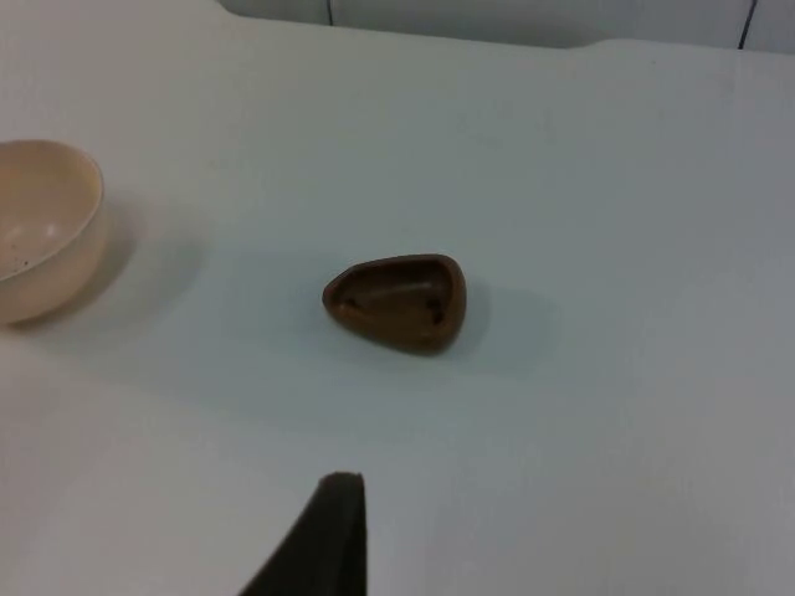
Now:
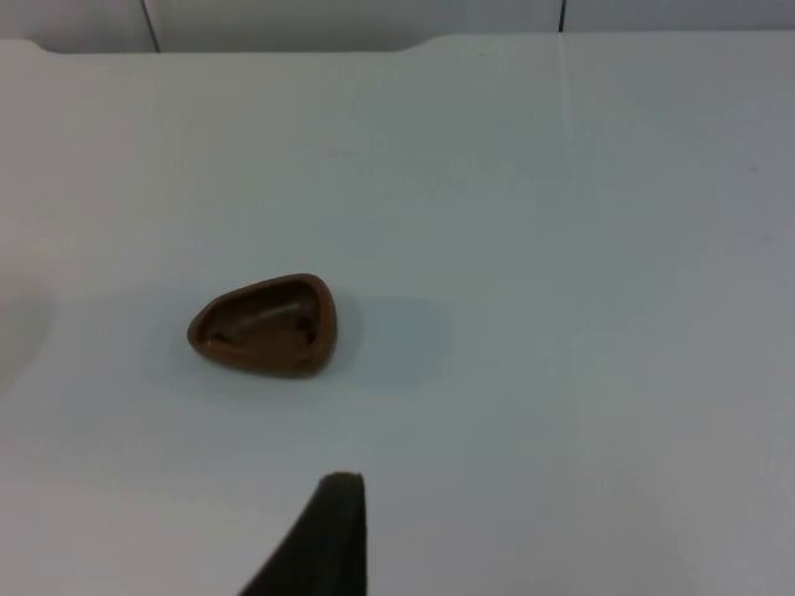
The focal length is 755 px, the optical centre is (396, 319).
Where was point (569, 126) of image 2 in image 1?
[734, 145]
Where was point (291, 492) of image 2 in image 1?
[398, 461]
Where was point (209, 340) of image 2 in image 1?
[342, 304]
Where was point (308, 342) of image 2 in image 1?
[435, 321]
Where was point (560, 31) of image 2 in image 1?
[740, 48]
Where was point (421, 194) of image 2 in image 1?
[568, 194]
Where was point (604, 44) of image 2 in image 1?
[784, 66]
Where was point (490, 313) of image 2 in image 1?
[621, 322]
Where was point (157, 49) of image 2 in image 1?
[330, 22]
